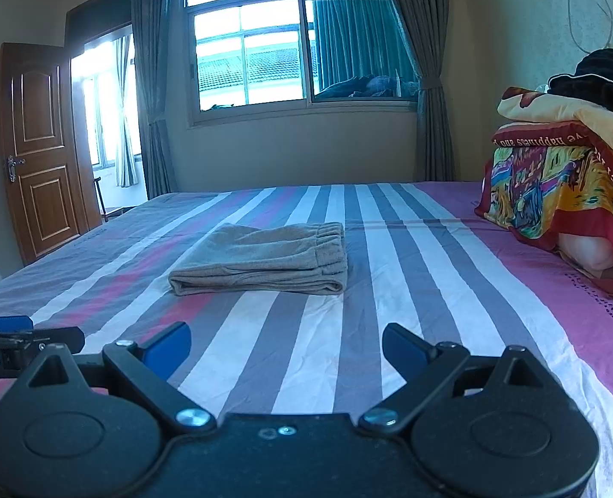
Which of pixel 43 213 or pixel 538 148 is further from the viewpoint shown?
pixel 43 213

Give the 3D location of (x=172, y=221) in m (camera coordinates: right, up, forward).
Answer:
(-0.419, 0.086, 0.933)

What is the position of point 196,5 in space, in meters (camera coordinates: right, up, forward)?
(-0.772, 1.790, 1.705)

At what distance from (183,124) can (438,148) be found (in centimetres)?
173.0

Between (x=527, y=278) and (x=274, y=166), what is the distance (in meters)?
1.78

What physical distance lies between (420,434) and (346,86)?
2.37 m

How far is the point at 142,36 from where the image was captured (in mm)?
1624

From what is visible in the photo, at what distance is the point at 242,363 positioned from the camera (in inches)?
14.02

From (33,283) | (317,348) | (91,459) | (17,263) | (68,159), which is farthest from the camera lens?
(68,159)

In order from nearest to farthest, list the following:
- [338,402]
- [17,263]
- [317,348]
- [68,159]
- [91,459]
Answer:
[91,459] → [338,402] → [317,348] → [17,263] → [68,159]

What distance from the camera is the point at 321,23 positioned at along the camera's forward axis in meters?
1.93

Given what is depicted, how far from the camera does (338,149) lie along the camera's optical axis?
78.39 inches

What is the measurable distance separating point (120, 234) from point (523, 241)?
110.4cm

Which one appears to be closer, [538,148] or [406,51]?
[538,148]

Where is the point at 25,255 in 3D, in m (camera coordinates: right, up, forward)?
(-1.852, -0.045, 1.489)

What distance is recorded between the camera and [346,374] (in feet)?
1.05

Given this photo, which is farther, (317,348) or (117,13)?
(117,13)

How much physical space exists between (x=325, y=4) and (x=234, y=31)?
725 mm

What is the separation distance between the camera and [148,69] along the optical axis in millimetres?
1777

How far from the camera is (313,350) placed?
1.204 feet

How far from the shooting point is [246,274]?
0.53 metres

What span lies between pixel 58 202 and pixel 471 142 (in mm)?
2893

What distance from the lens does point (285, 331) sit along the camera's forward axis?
1.347 ft
